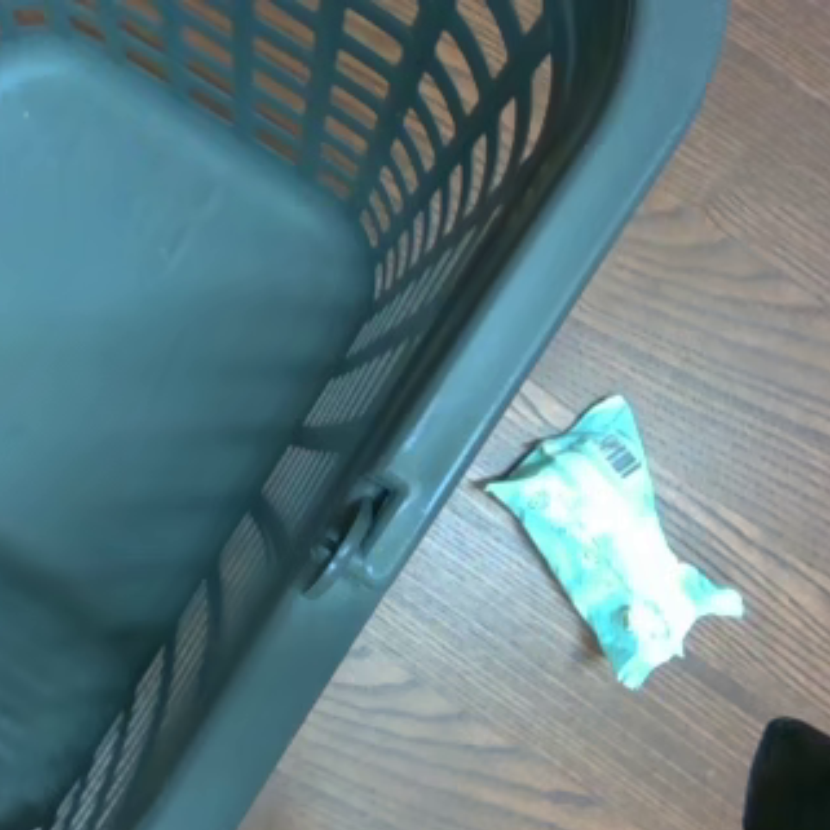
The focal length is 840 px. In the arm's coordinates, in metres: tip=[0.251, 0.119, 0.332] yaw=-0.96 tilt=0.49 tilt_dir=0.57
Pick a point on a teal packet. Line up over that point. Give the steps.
Teal packet: pixel (577, 492)
Going straight down, the gripper lands at: (282, 652)
Error right in the picture ~ 0.156 m
Error up in the picture ~ 0.033 m
Picture right, in the arm's axes = (cos(yaw), sin(yaw)) = (cos(-0.96), sin(-0.96)) = (0.574, -0.819)
Picture up, in the arm's axes = (-sin(yaw), cos(yaw)) = (0.819, 0.574)
Move = error right * picture right + error up * picture up = 0.156 * (0.574, -0.819) + 0.033 * (0.819, 0.574) = (0.117, -0.109) m
Goal = tip + move = (0.251, 0.119) + (0.117, -0.109) = (0.368, 0.010) m
Distance to move = sqrt(0.117**2 + (-0.109)**2) = 0.160 m
Lined up to begin with (within 0.02 m)? 0.160 >= 0.02, so no
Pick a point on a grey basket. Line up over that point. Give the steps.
Grey basket: pixel (14, 311)
Going straight down, the gripper lands at: (282, 652)
Error right in the picture ~ -0.133 m
Error up in the picture ~ 0.121 m
Picture right, in the arm's axes = (cos(yaw), sin(yaw)) = (cos(-0.96), sin(-0.96)) = (0.574, -0.819)
Picture up, in the arm's axes = (-sin(yaw), cos(yaw)) = (0.819, 0.574)
Move = error right * picture right + error up * picture up = -0.133 * (0.574, -0.819) + 0.121 * (0.819, 0.574) = (0.023, 0.178) m
Goal = tip + move = (0.251, 0.119) + (0.023, 0.178) = (0.274, 0.297) m
Distance to move = sqrt(0.023**2 + 0.178**2) = 0.179 m
Lined up to begin with (within 0.02 m)? 0.179 >= 0.02, so no
